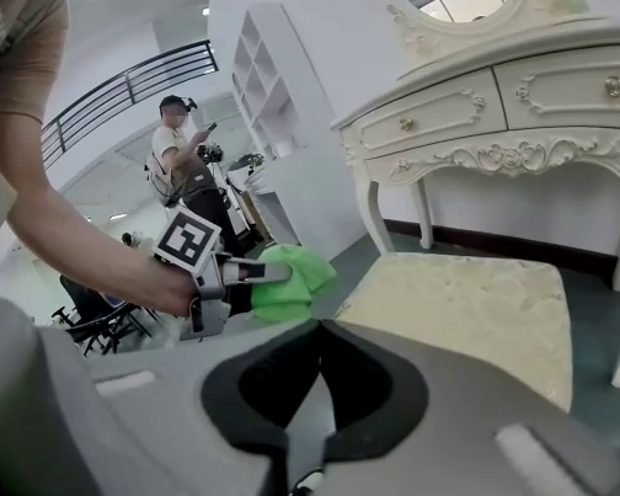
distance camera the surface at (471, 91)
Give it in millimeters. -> 203 mm
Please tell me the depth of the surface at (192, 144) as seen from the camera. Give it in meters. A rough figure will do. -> 1.01 m
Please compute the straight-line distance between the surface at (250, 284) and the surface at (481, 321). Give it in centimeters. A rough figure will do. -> 32 cm
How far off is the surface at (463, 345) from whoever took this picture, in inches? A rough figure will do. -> 7 in
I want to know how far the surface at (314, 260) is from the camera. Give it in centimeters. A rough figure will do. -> 32 cm
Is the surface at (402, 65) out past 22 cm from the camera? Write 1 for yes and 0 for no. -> 1
